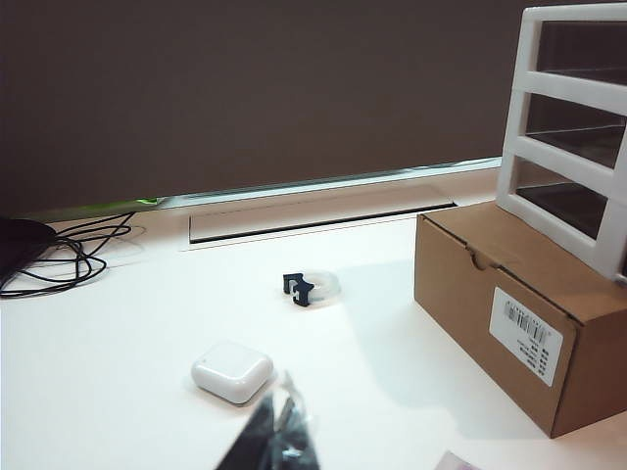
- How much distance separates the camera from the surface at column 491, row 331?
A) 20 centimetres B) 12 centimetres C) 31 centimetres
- C) 31 centimetres
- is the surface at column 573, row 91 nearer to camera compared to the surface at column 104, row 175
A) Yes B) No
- A) Yes
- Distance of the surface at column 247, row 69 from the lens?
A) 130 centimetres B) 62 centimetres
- B) 62 centimetres
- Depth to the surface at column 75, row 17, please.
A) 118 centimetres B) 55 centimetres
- B) 55 centimetres
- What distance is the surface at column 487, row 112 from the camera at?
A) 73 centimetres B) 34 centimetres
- A) 73 centimetres
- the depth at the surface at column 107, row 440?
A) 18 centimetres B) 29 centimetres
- B) 29 centimetres
